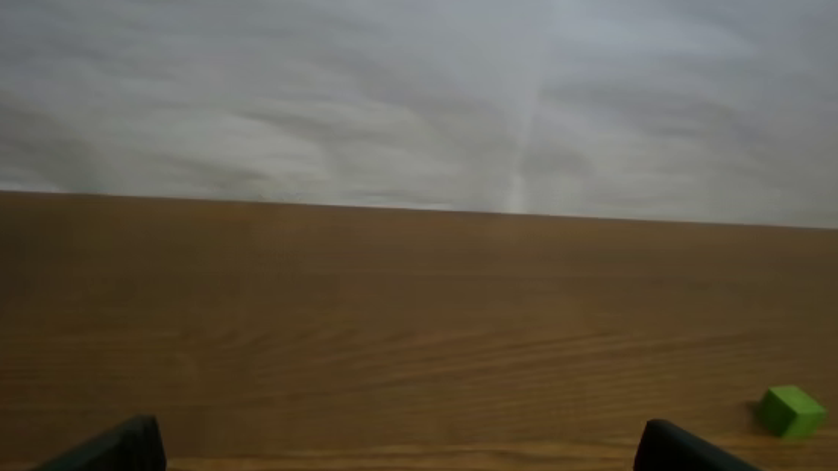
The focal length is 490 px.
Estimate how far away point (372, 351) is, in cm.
39.5
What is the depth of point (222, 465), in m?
0.291
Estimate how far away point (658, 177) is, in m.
0.681
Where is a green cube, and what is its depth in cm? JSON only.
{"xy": [794, 410], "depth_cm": 34.7}
